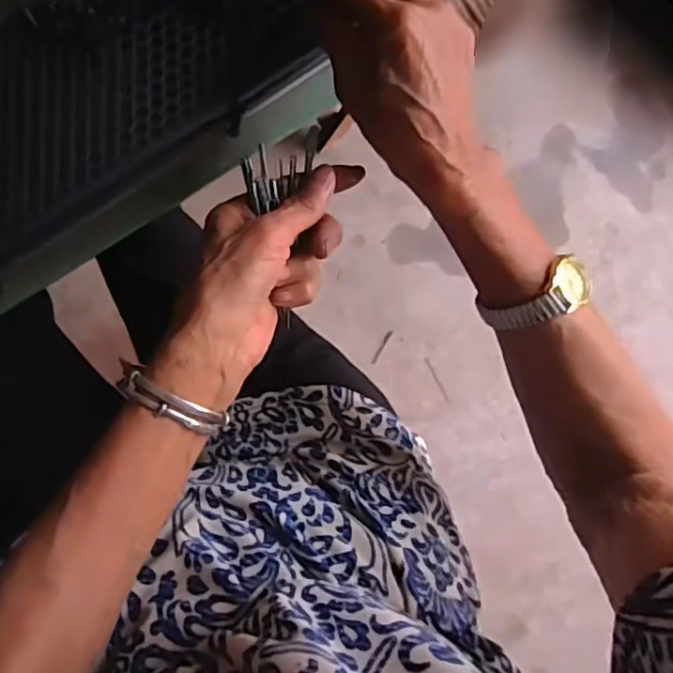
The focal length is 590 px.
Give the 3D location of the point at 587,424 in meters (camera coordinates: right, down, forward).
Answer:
(0.136, 0.047, 0.384)

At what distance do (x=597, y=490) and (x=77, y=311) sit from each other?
35.28 inches

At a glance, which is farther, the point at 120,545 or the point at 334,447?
the point at 334,447

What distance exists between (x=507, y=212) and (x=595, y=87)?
3.216 ft

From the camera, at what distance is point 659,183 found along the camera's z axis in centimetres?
124.0

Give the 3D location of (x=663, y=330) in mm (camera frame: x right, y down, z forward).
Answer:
(566, -23, 1230)

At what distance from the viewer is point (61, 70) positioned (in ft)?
1.11

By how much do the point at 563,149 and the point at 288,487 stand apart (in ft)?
3.27

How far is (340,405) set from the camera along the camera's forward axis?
1.560 feet

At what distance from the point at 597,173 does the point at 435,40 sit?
3.316ft

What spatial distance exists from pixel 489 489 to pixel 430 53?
97.2cm

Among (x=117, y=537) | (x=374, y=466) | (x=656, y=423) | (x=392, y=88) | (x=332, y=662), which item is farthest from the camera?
(x=374, y=466)

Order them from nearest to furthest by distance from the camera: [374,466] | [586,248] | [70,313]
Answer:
1. [374,466]
2. [70,313]
3. [586,248]

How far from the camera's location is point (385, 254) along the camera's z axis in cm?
109.4

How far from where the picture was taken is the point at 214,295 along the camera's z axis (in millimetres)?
293

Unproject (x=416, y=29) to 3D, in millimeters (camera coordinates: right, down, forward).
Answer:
(39, -161, 308)

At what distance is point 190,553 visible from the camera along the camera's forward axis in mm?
358

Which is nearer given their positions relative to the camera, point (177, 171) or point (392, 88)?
point (392, 88)

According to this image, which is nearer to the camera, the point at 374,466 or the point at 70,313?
the point at 374,466

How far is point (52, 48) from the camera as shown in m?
0.33

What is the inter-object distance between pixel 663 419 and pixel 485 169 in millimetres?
172

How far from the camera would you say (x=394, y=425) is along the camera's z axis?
492 millimetres

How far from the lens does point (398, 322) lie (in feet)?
3.63
